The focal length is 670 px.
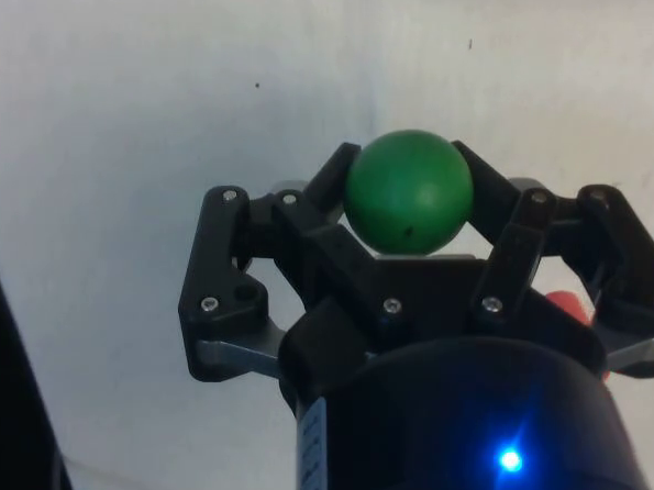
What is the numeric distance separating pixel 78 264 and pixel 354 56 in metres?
0.23

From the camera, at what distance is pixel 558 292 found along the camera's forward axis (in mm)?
440

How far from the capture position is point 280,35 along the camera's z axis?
1.160 ft

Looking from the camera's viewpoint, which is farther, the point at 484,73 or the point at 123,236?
the point at 123,236

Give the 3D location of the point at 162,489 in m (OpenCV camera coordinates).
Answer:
(-0.140, 0.208, 0.569)

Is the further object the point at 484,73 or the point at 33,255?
the point at 33,255

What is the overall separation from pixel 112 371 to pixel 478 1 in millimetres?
354

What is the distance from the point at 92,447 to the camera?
54.2cm

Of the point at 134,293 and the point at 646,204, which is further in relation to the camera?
the point at 134,293

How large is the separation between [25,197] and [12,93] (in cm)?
6.7

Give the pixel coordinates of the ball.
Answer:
(409, 191)

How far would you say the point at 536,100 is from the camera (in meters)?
0.37

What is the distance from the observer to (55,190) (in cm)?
41.0

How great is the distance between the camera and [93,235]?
0.43 meters

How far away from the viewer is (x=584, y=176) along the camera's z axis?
394 millimetres

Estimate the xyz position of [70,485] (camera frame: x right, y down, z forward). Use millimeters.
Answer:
(-219, 206, 572)

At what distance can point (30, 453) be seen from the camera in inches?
21.57

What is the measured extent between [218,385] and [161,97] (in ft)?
0.74
